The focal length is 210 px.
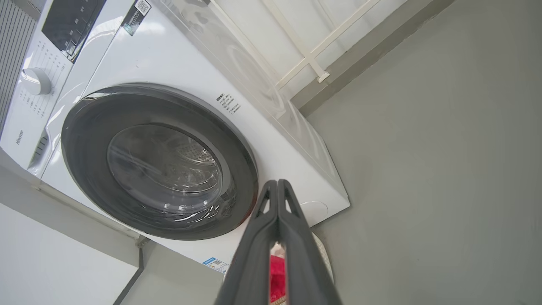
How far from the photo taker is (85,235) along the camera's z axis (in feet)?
5.766

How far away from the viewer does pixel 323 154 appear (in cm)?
77.9

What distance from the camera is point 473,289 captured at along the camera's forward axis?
35.9 cm

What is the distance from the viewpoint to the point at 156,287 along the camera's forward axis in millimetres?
1391

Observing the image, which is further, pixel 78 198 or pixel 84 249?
pixel 84 249

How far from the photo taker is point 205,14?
1.986 ft

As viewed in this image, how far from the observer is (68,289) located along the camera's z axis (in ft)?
5.385

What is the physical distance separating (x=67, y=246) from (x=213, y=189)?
1.837 meters

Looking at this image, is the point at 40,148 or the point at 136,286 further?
the point at 136,286

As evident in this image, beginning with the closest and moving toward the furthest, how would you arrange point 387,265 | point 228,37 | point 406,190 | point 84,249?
point 387,265, point 406,190, point 228,37, point 84,249

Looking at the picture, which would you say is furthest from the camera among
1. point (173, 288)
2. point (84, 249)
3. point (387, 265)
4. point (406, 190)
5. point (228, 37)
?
point (84, 249)

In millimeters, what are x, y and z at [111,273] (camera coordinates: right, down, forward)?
(-1364, 894, 1769)

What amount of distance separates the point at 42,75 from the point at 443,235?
92.6cm

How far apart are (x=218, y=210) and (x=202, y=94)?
1.079 ft

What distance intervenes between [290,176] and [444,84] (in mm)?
641

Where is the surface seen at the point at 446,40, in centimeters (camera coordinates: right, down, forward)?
(73.4, -53.6, 82.3)

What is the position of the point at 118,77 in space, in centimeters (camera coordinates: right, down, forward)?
(-31.0, -19.0, 42.1)

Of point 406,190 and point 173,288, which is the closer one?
point 406,190

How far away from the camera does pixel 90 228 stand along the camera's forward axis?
1.870 meters

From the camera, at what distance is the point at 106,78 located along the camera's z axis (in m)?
0.422

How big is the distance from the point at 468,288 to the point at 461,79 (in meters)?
0.651

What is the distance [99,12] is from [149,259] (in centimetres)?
199.4

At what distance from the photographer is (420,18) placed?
3.259 ft
